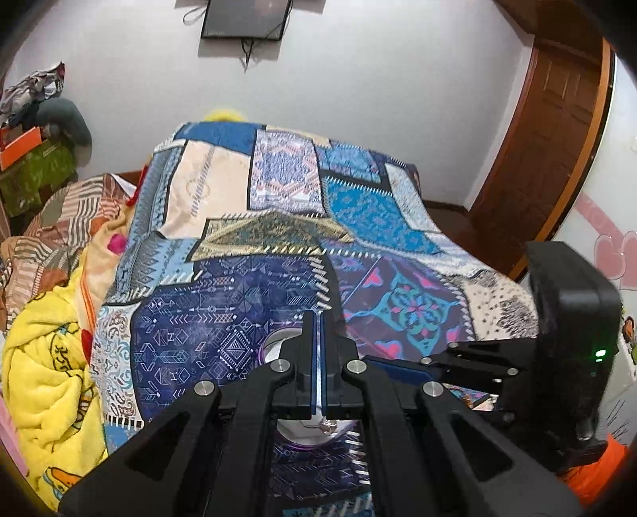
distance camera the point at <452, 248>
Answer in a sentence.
Relative to the camera, the point at <452, 248> sits at a depth of 53.4 centimetres.
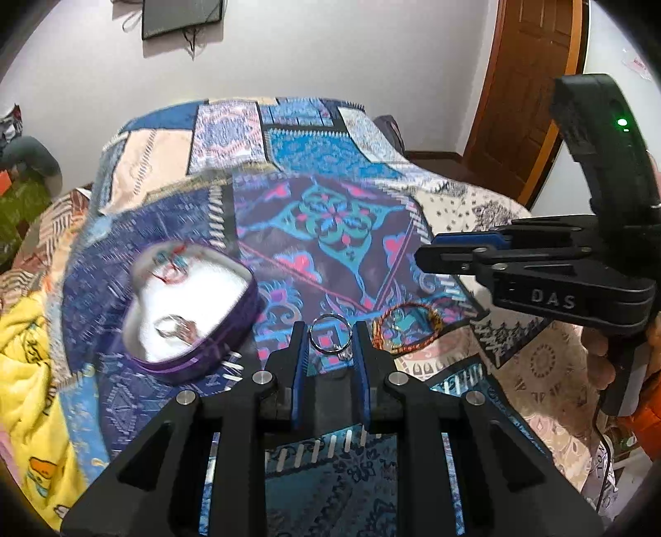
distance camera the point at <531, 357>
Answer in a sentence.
Relative to the camera, the point at <531, 357> sits at a depth of 15.3 centimetres.
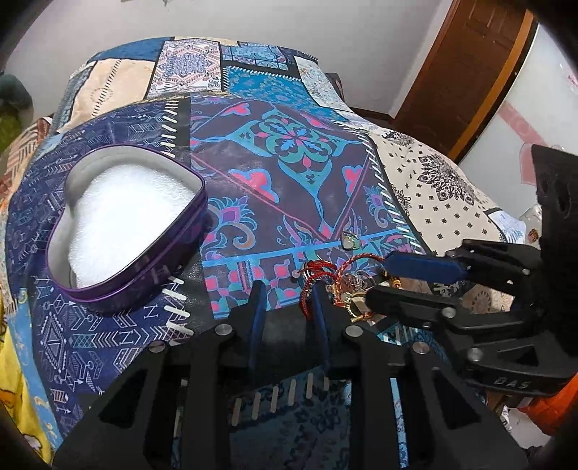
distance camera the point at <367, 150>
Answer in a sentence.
Relative to the camera, the point at <367, 150> sits at a depth of 21.8 centimetres.
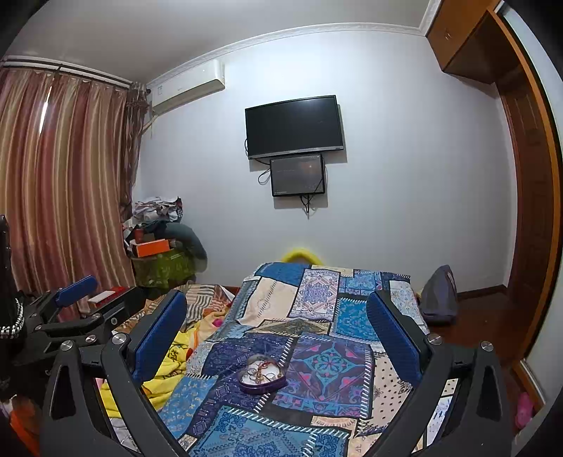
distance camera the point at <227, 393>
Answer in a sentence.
Relative to the camera, the point at <227, 393> sits at a depth of 35.0 centimetres.
